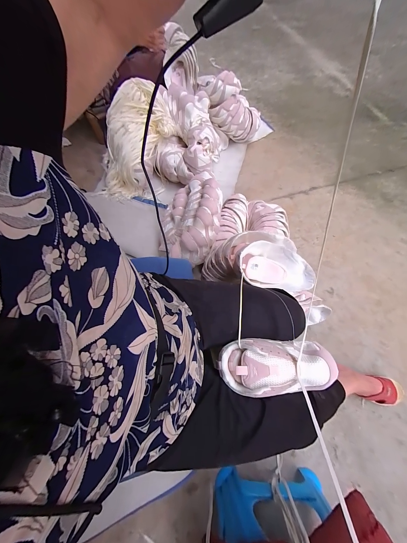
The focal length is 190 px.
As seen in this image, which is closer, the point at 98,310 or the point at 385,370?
the point at 98,310

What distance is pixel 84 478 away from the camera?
172 mm

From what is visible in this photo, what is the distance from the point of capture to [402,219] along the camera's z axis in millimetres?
951

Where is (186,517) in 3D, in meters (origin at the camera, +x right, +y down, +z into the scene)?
(-0.049, 0.731, 0.573)

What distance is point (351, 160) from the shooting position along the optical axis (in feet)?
3.732

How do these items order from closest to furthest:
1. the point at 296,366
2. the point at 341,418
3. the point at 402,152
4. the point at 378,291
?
1. the point at 296,366
2. the point at 341,418
3. the point at 378,291
4. the point at 402,152

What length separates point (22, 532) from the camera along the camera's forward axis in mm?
133

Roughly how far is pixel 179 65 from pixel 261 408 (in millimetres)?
1537

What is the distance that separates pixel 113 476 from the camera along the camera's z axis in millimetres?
219

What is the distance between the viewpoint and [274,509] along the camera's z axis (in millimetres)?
612

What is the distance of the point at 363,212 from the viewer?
3.226ft

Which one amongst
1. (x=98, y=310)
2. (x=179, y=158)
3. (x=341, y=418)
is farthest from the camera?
(x=179, y=158)

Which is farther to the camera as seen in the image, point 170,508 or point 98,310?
point 170,508

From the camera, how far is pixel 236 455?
13.14 inches

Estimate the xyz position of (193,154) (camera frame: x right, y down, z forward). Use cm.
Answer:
(-4.6, -54.8, 91.7)

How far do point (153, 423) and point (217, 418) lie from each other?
5.01 inches

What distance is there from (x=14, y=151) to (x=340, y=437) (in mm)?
1011

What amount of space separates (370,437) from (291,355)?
23.64 inches

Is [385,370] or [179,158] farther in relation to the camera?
[179,158]

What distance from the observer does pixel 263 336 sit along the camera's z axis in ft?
1.378

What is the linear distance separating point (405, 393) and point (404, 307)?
33.2 centimetres

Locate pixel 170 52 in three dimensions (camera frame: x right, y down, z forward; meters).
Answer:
(-0.183, -1.193, 1.071)

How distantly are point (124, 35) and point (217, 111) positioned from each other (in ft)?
3.354
